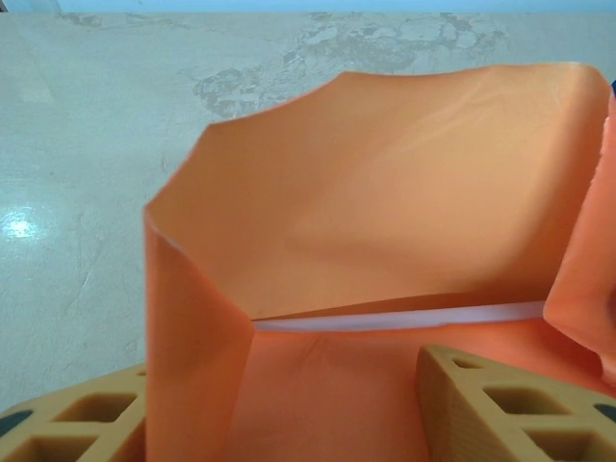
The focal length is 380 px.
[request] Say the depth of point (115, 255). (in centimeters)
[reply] 26.7
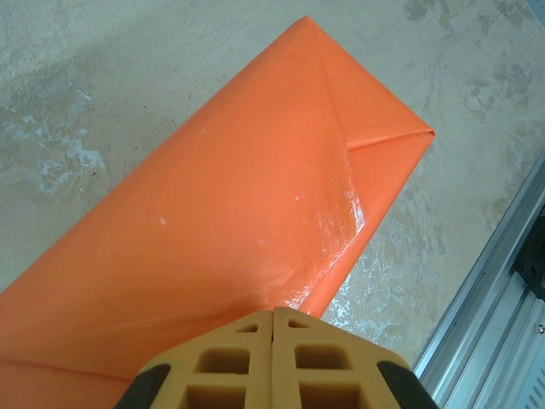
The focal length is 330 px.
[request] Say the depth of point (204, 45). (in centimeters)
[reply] 26.6
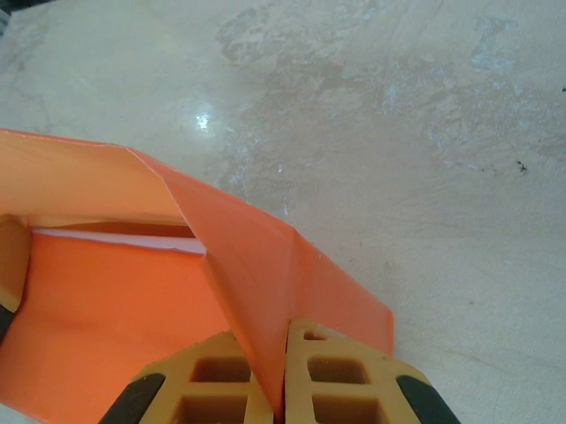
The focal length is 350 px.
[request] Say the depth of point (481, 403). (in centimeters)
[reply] 21.7
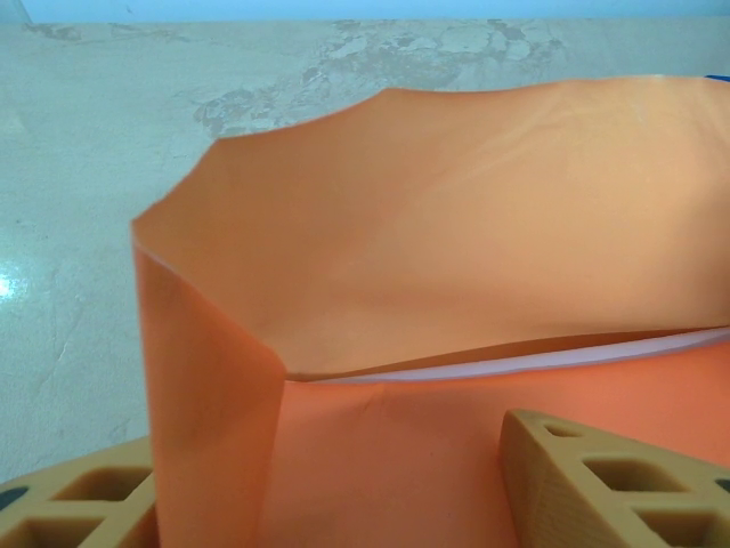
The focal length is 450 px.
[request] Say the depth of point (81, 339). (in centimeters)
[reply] 25.2
